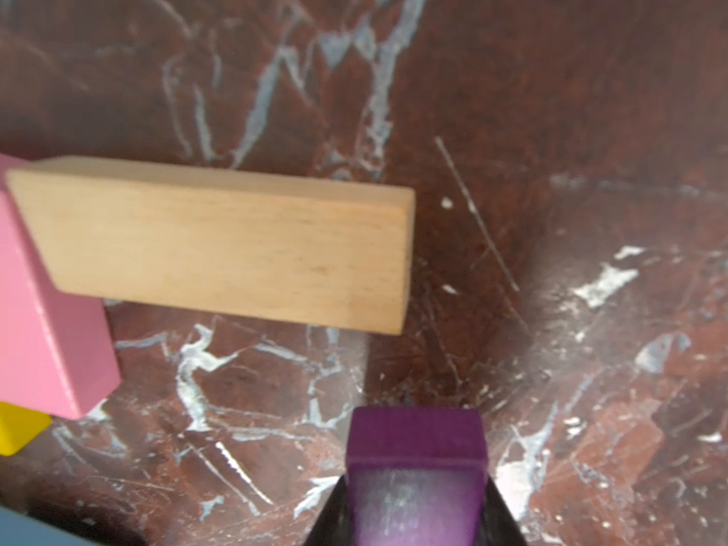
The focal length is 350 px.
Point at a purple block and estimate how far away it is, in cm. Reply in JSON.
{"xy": [418, 460], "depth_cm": 7.1}
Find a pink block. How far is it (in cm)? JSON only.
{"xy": [30, 339], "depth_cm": 8.6}
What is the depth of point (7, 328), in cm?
8.5
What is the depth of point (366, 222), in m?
0.061
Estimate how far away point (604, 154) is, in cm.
6.5
